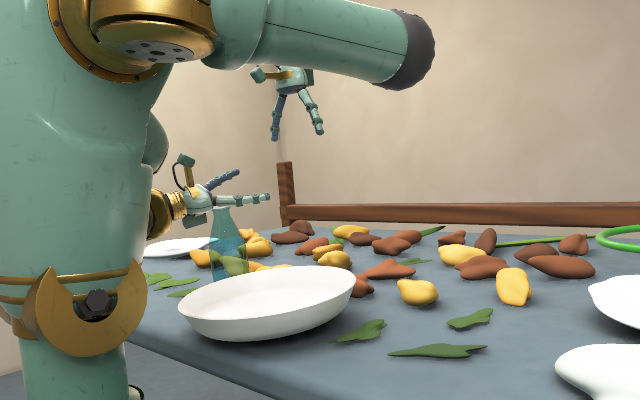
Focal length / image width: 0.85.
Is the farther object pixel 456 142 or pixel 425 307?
pixel 456 142

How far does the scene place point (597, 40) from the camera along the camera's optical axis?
8.562ft

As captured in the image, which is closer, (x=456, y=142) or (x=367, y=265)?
(x=367, y=265)

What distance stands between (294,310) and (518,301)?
1.131 ft

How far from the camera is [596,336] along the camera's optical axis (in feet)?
2.162

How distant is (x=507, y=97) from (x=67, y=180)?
2.837 meters

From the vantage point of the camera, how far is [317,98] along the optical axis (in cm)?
398.4

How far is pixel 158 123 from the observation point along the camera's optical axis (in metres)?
0.580

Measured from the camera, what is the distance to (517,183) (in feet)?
9.753

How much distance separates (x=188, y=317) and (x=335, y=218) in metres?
1.244

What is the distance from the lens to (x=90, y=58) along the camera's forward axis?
1.516 feet

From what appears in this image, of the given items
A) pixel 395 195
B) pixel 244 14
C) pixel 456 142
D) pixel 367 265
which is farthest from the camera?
pixel 395 195

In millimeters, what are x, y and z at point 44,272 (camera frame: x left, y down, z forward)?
(234, 61, 464)

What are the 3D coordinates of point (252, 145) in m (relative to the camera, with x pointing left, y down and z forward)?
(0.510, -0.411, 4.136)

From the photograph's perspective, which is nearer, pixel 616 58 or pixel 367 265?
pixel 367 265

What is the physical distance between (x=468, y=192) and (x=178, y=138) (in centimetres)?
192.7

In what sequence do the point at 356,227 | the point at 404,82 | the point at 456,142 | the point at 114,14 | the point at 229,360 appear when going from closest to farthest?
the point at 114,14 < the point at 404,82 < the point at 229,360 < the point at 356,227 < the point at 456,142

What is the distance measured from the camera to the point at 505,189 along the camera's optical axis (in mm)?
3026

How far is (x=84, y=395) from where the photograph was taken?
508mm

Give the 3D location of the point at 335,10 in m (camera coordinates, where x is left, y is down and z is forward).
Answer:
(-0.014, -0.172, 0.497)

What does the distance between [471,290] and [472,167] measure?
234.3cm

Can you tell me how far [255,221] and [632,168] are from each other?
2.533 meters

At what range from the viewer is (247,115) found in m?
4.106
